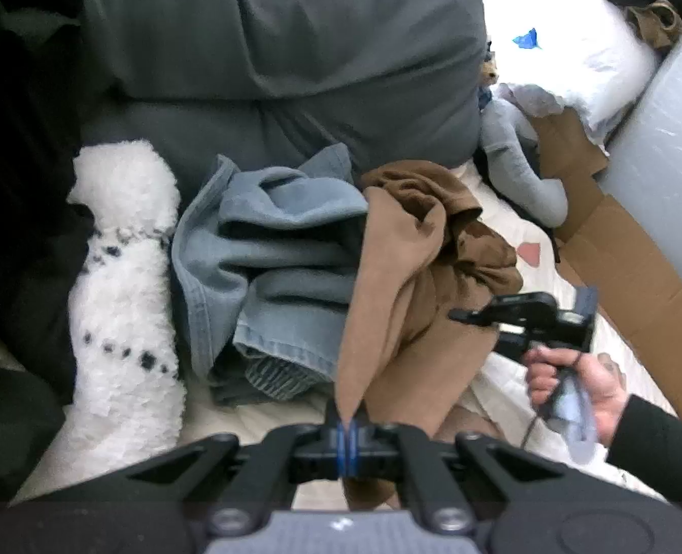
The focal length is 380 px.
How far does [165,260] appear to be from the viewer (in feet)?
0.94

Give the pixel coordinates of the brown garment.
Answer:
(396, 286)

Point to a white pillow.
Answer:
(578, 47)

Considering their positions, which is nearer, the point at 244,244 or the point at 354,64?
the point at 244,244

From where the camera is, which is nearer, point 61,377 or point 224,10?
point 61,377

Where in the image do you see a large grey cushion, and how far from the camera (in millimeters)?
(294, 58), 386 millimeters

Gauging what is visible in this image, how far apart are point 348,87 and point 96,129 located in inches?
12.53

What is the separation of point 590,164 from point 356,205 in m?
0.68

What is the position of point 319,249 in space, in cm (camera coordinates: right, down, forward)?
(-2.1, -2.7, 37.1)

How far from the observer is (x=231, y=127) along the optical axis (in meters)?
0.40

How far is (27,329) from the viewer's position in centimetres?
14.8

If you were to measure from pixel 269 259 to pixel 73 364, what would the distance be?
0.20m

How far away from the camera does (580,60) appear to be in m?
0.58

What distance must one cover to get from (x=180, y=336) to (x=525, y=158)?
0.68m

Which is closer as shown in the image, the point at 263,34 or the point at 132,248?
the point at 132,248

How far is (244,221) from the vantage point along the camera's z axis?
1.114 feet

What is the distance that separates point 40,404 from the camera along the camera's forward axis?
0.13 metres

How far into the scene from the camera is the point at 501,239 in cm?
61.5

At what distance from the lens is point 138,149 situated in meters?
0.31

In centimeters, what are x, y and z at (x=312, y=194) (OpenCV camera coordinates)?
(-2.9, -8.6, 37.8)
